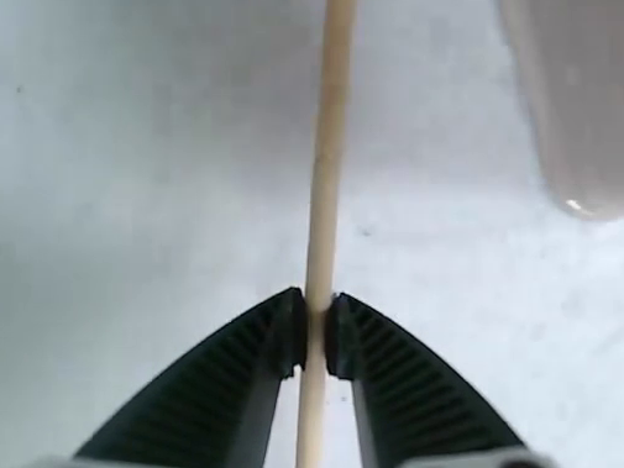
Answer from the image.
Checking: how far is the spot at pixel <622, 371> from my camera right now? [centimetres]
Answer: 18.1
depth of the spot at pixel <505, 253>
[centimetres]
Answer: 17.6
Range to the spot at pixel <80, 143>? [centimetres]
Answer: 16.6
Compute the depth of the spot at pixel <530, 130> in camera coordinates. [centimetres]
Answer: 17.2
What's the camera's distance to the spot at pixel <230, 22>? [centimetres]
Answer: 16.3
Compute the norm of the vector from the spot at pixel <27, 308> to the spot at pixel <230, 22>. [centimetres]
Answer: 10.3
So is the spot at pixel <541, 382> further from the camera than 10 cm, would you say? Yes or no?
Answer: Yes
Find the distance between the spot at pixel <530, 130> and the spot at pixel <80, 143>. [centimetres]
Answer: 13.6
